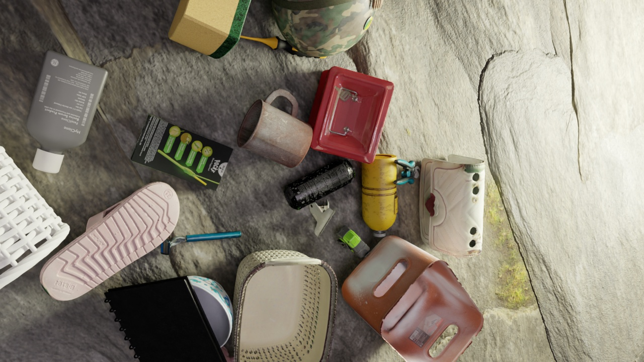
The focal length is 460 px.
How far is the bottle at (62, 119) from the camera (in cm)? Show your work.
Edges: (78, 59), (43, 172)
True span ≈ 17.7 cm
Span in pixels = √((78 - 43)² + (172 - 59)²) = 118 px
Depth = focal length · true span / span in pixels = 460 · 17.7 / 118 = 69.0 cm
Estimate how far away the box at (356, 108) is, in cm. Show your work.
Edges: (360, 73), (336, 155)
True span ≈ 16.2 cm
Span in pixels = √((360 - 336)² + (155 - 73)²) = 85 px
Depth = focal length · true span / span in pixels = 460 · 16.2 / 85 = 87.7 cm
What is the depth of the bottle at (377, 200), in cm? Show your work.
Edges: (380, 154), (379, 237)
True span ≈ 16.7 cm
Span in pixels = √((380 - 379)² + (237 - 154)²) = 83 px
Depth = focal length · true span / span in pixels = 460 · 16.7 / 83 = 92.6 cm
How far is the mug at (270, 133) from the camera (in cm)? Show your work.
Edges: (245, 114), (311, 142)
True span ≈ 12.6 cm
Span in pixels = √((311 - 245)² + (142 - 114)²) = 72 px
Depth = focal length · true span / span in pixels = 460 · 12.6 / 72 = 80.5 cm
